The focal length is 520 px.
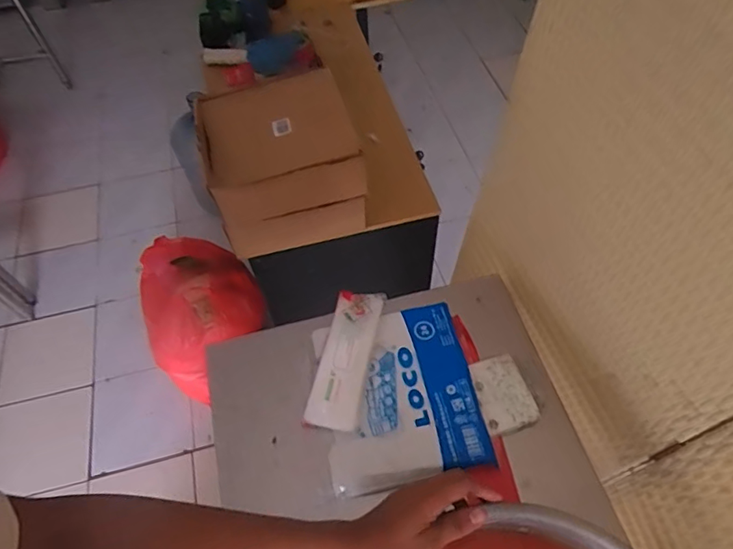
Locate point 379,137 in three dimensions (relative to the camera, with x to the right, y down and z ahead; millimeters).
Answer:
(28, -305, 1144)

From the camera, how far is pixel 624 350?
0.650 m

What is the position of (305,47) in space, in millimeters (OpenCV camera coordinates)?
(-136, -504, 1143)

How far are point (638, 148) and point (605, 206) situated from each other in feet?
0.312

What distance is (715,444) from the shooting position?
0.541 m

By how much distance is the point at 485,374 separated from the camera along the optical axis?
2.519ft

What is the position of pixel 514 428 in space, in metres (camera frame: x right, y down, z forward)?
(0.209, 0.218, 0.728)

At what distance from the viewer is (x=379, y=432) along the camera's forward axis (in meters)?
0.712

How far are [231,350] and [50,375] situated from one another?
119.2 centimetres

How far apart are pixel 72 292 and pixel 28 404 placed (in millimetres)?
396

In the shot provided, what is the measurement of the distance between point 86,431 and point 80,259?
2.056 feet

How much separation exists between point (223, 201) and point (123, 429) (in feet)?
3.478

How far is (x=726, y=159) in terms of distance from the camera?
0.455 m

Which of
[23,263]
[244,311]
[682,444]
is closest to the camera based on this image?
[682,444]

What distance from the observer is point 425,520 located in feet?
1.608

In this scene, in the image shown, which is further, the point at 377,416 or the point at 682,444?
the point at 377,416

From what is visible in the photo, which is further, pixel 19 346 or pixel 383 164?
pixel 19 346

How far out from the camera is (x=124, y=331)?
1.731 meters

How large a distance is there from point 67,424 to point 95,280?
0.504 meters

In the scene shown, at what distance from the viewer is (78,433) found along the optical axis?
155.9cm

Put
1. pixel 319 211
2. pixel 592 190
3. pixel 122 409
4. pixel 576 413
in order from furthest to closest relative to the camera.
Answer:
pixel 122 409 → pixel 319 211 → pixel 576 413 → pixel 592 190

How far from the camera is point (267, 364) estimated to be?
77.8 centimetres

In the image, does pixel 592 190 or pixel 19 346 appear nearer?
pixel 592 190
